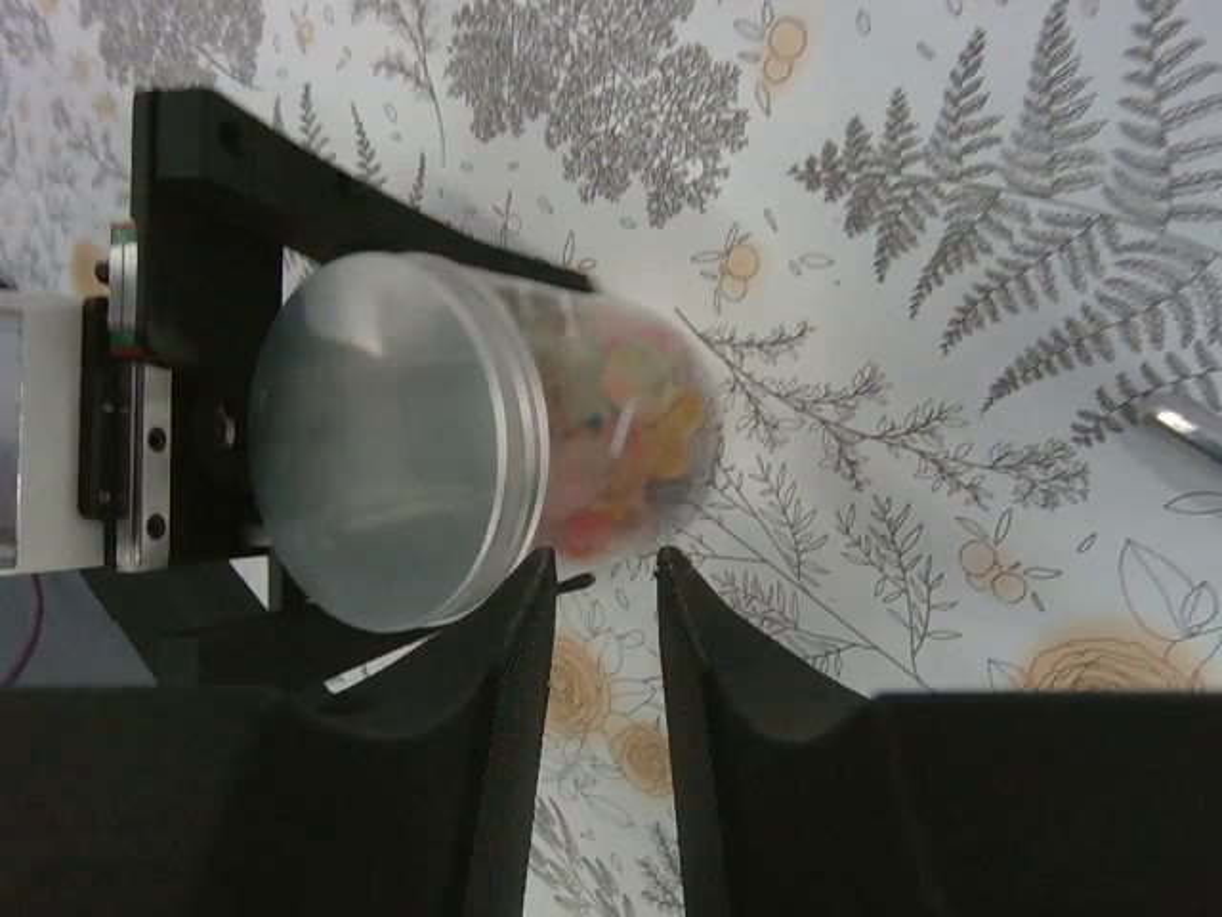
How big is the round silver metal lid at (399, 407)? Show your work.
Physical span ≈ 8.0 cm
Endpoints: (399, 255), (399, 629)
Apparent span = 629 − 255 = 374 px
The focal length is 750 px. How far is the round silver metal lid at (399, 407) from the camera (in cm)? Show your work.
Distance from the camera = focal length × physical span ÷ apparent span = 750 × 8.0 ÷ 374 = 16.0 cm
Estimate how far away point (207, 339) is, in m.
0.177
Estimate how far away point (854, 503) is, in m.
0.213
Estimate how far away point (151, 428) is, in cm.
16.8
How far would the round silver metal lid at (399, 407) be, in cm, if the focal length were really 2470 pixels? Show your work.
Distance from the camera = focal length × physical span ÷ apparent span = 2470 × 8.0 ÷ 374 = 52.8 cm
